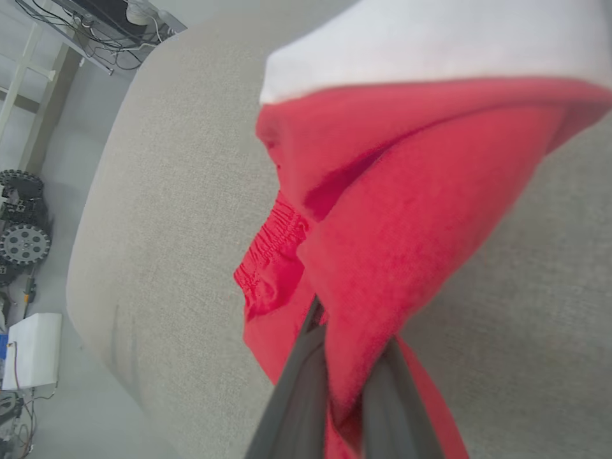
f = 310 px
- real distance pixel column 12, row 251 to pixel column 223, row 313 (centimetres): 184.2
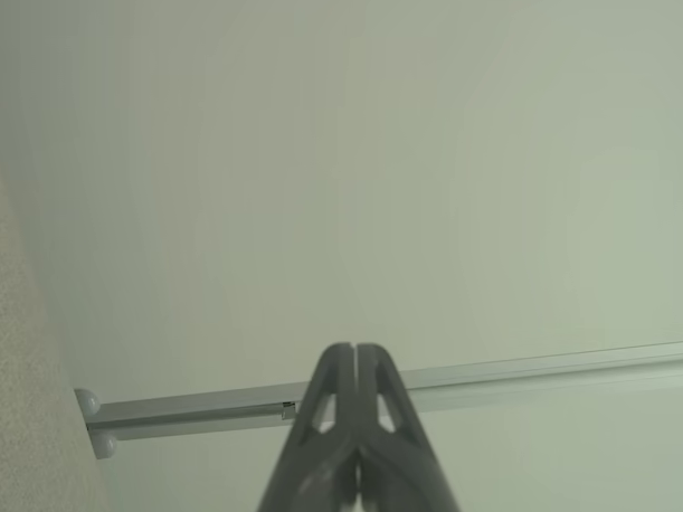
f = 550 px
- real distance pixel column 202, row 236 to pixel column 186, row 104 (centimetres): 14.3
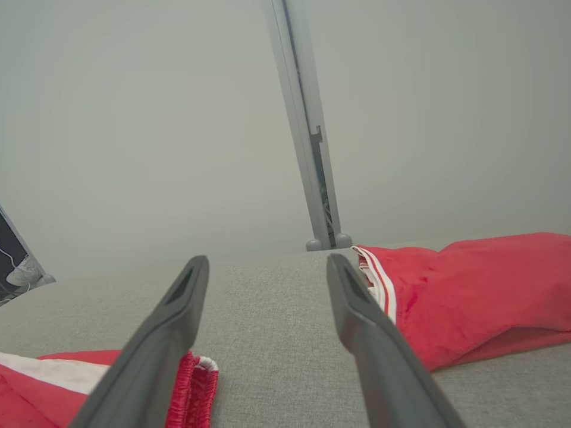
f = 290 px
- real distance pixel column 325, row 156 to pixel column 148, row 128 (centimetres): 43.5
